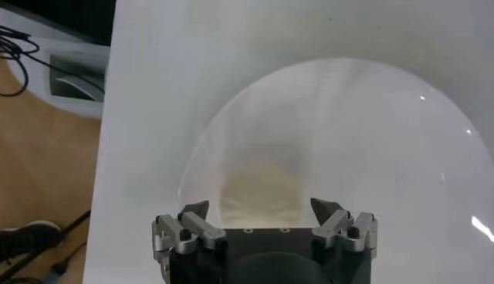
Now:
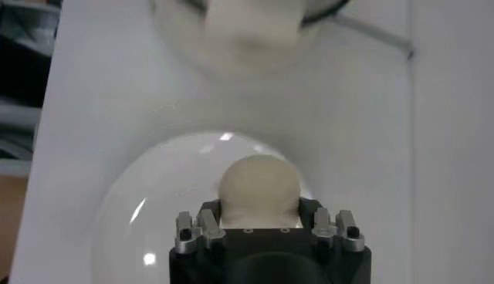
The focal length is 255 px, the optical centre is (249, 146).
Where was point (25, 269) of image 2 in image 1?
[106, 223]
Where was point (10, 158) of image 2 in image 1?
[87, 99]
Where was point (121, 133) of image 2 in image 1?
[214, 57]
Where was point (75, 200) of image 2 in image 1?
[157, 145]
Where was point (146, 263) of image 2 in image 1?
hidden
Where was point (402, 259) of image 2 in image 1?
out of view
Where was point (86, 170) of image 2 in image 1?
[169, 106]
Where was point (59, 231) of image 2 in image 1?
[140, 183]
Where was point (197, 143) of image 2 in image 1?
[325, 74]
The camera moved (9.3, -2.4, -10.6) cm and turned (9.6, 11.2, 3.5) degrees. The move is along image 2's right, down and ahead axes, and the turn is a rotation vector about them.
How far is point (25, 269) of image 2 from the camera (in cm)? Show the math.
Match in image 1: (106, 223)
Lens distortion: small
Without the rotation = (106, 223) rotated by (-9.6, -11.2, -3.5) degrees = (24, 302)
Disparity in y = 302 - 269 = 33 px
Pixels from centre = 302 - 146 = 156 px
Depth = (focal length * move down - pixels from centre * move ahead) / disparity = (255 * (-2.4) - 156 * (-10.6)) / 33 = (-612 - (-1653.6)) / 33 = 1041.6 / 33 = 31.6 cm
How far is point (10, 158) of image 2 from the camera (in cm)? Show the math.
Match in image 1: (87, 99)
Lens distortion: small
Without the rotation = (87, 99) rotated by (-9.6, -11.2, -3.5) degrees = (8, 151)
Disparity in y = 151 - 158 = -7 px, too small to triangulate
Depth by eye: about 74.5 cm
